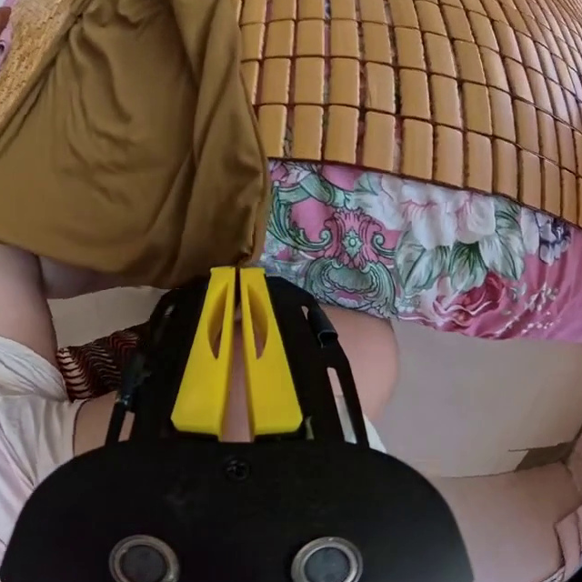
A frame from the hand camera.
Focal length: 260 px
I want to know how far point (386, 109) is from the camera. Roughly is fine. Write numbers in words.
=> thirteen centimetres
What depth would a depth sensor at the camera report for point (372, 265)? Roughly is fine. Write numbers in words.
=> sixteen centimetres
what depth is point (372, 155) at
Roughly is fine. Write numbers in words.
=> fourteen centimetres
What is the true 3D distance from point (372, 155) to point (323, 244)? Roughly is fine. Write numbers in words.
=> six centimetres
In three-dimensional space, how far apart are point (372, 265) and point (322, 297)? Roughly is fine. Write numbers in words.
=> four centimetres
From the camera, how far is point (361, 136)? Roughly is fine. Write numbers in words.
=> thirteen centimetres
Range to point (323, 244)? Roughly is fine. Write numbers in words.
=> sixteen centimetres
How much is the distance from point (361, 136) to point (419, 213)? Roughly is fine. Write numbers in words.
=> six centimetres
